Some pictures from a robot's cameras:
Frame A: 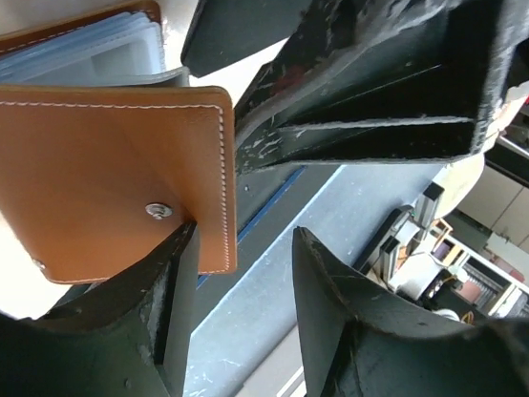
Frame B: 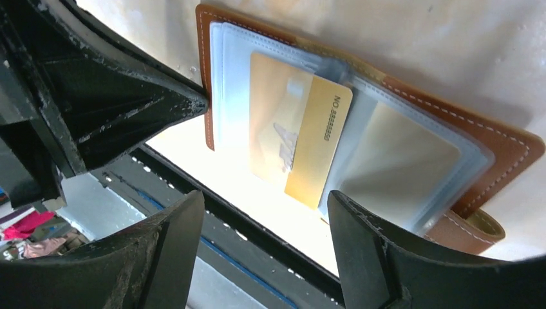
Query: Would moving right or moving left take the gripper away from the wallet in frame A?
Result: Right.
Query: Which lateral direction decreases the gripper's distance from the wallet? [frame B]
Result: Right.
